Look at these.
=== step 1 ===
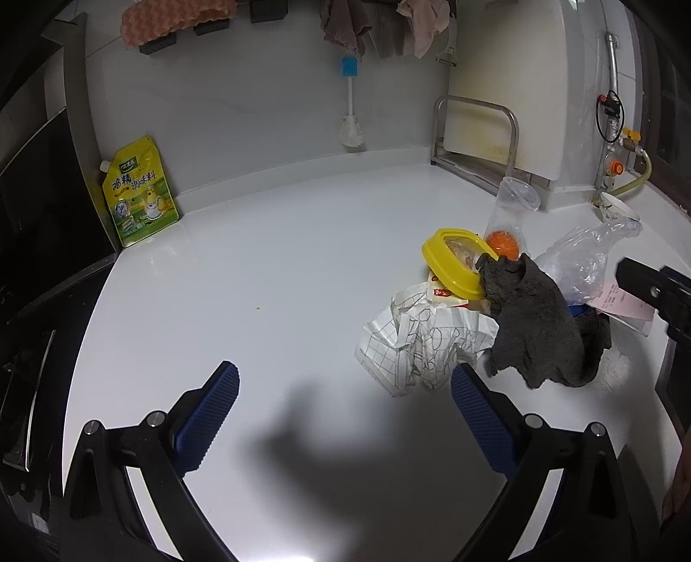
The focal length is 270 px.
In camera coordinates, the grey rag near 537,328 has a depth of 6 in.
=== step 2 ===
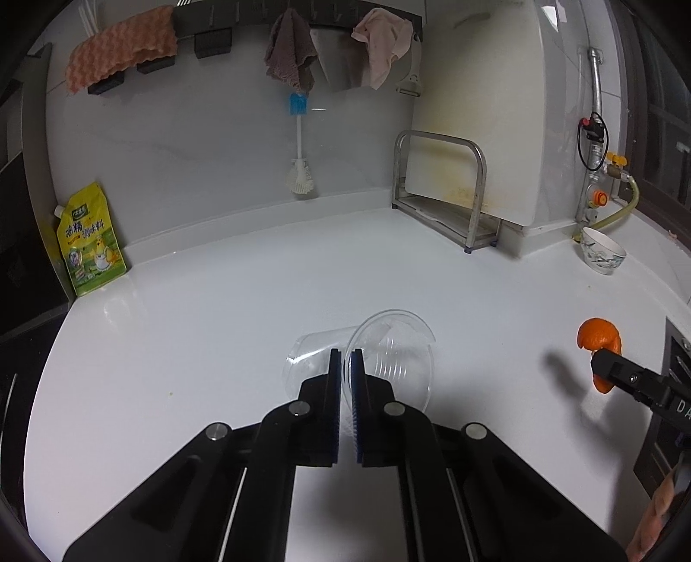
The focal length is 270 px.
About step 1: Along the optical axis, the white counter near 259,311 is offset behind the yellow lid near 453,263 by 2 in.
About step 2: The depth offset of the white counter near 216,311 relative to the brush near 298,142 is -5 in.
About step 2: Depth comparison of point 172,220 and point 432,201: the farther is point 432,201.
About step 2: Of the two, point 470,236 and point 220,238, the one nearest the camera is point 470,236.
